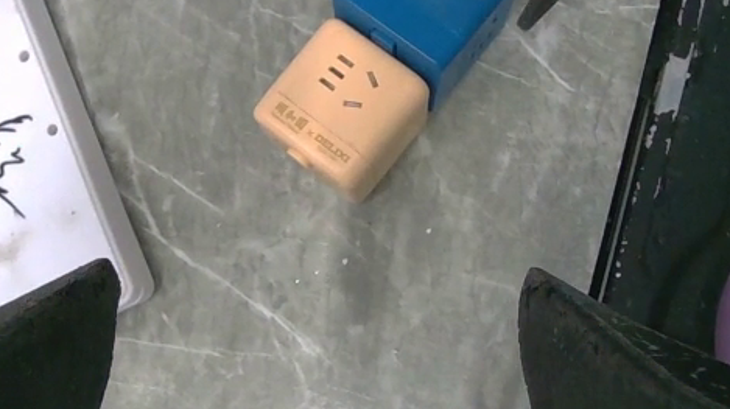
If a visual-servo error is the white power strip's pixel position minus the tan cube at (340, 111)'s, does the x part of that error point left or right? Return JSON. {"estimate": "left"}
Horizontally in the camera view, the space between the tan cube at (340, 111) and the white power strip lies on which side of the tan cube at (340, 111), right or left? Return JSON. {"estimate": "left"}
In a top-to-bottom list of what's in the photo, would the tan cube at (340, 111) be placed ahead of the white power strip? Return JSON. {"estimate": "yes"}
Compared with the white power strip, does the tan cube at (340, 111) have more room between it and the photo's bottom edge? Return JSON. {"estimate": "yes"}
